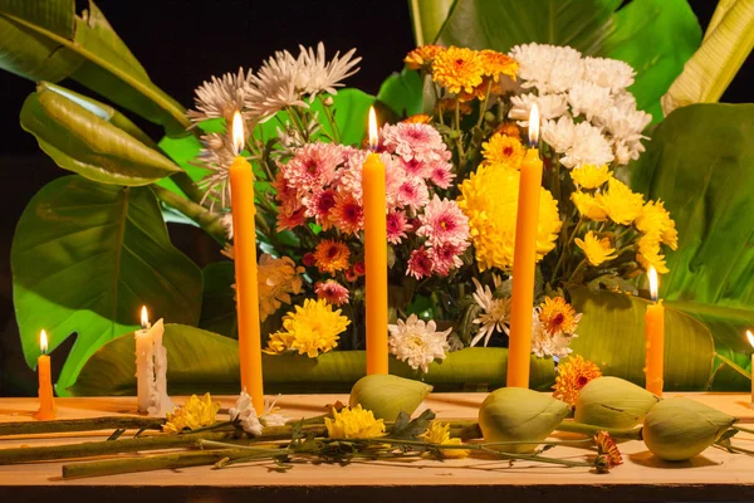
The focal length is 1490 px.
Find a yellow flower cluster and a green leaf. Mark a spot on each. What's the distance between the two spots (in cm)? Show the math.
Yellow flower cluster: pixel (502, 215), depth ≈ 160.2 cm
Green leaf: pixel (282, 370), depth ≈ 157.7 cm
Gap in the image plane ≈ 28.6 cm
Depth gap = 160.2 - 157.7 = 2.5 cm
Distance = √(gap in the image plane² + depth gap²) = √(28.6² + 2.5²) = 28.7 cm
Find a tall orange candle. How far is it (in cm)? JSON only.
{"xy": [246, 270], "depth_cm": 138.0}
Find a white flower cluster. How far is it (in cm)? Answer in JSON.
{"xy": [579, 105], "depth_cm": 170.8}
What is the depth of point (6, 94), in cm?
228.0
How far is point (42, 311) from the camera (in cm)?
190.4
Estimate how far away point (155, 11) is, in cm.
226.6
